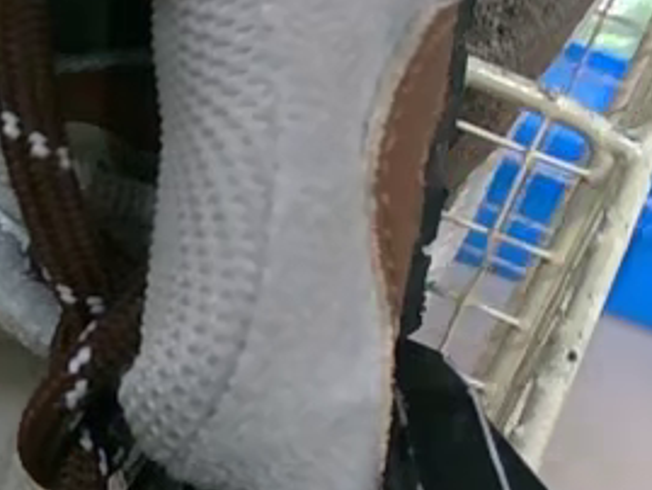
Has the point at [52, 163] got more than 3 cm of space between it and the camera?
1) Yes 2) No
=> 1
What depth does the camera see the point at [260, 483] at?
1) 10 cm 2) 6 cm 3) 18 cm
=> 2
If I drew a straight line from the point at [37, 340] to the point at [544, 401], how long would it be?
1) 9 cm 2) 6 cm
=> 2
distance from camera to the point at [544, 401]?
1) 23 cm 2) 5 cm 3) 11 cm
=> 3
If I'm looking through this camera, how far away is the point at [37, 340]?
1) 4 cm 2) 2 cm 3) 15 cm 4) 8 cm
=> 4
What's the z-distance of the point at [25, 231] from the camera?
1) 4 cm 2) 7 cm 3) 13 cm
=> 2
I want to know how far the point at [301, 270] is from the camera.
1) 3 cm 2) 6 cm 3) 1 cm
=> 2
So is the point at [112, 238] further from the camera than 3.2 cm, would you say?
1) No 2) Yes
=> 2
